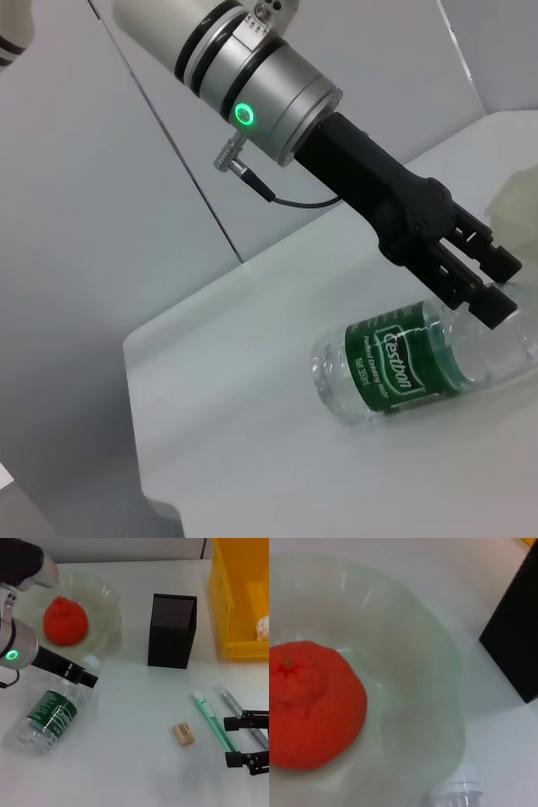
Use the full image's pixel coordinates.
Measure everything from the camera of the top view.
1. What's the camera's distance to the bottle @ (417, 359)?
~41.0 cm.
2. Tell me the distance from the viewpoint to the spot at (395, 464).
~40.2 cm.
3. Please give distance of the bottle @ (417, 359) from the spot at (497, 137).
~53.5 cm.
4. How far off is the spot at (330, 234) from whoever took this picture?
~84.5 cm.
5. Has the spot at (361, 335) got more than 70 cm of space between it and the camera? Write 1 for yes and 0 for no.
0
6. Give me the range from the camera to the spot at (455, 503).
~35.1 cm.
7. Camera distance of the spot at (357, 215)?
~86.0 cm.
